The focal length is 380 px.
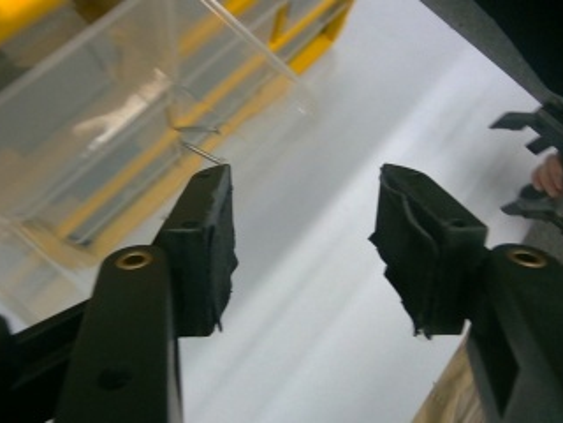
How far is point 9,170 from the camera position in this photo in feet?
0.521

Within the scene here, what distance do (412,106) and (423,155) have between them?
67 millimetres

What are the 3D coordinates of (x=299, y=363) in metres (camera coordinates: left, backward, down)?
(-0.020, -0.408, 0.163)

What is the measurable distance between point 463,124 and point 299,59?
0.234 m

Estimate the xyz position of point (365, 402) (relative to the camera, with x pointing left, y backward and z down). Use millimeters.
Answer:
(-91, -413, 208)

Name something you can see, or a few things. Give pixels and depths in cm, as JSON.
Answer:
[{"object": "drawer", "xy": [85, 143], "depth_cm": 19.4}]

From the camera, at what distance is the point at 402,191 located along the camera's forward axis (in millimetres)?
94

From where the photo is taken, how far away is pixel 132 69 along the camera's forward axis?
0.179m

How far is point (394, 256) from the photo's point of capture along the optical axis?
0.097 meters

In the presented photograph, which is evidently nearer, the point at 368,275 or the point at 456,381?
the point at 368,275

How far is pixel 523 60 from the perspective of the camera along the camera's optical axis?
1.358 meters

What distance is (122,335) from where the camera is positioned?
5.8 centimetres

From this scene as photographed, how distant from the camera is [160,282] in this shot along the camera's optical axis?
69mm

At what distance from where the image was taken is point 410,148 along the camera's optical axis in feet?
1.587

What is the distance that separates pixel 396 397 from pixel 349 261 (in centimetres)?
15.7

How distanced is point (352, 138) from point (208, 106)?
0.212m

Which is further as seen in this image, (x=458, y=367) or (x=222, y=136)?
(x=458, y=367)

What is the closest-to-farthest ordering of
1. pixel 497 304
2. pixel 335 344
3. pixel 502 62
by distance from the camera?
1. pixel 497 304
2. pixel 335 344
3. pixel 502 62
